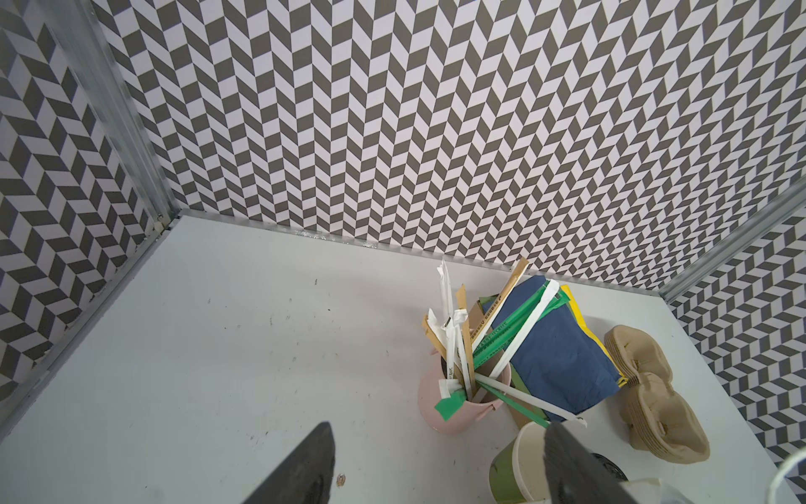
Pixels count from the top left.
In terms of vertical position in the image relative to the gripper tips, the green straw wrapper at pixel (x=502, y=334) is further up.
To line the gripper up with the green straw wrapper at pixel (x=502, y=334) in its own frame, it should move 0.10 m right and 0.14 m down.
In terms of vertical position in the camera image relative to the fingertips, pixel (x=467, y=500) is further down.
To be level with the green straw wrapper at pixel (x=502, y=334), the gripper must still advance 0.23 m.
